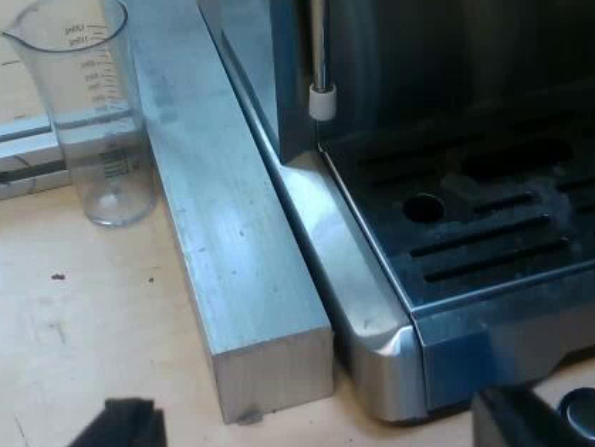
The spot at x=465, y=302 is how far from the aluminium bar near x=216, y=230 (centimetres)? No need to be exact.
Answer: Estimated: 12cm.
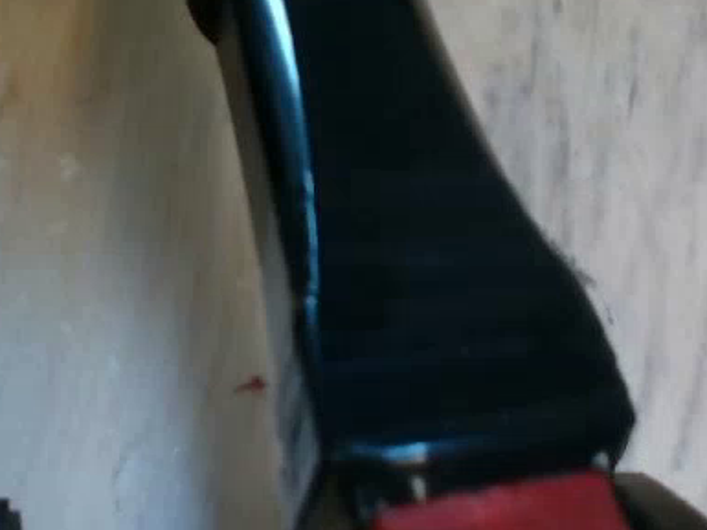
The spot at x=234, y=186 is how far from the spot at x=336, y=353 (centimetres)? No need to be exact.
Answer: Estimated: 12cm.
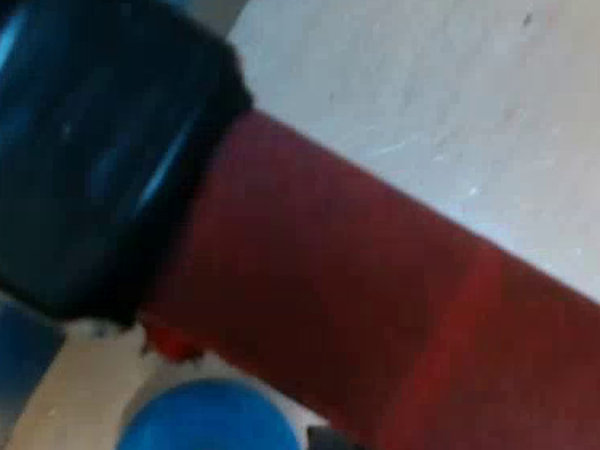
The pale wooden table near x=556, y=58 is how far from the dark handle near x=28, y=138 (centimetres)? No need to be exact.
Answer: Estimated: 23cm.
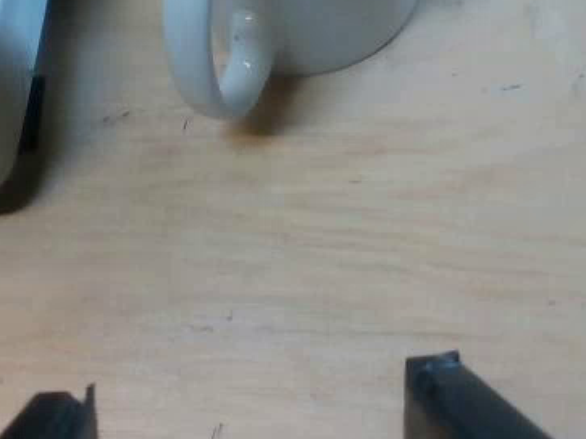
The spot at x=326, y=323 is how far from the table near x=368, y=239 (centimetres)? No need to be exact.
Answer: Estimated: 3cm.
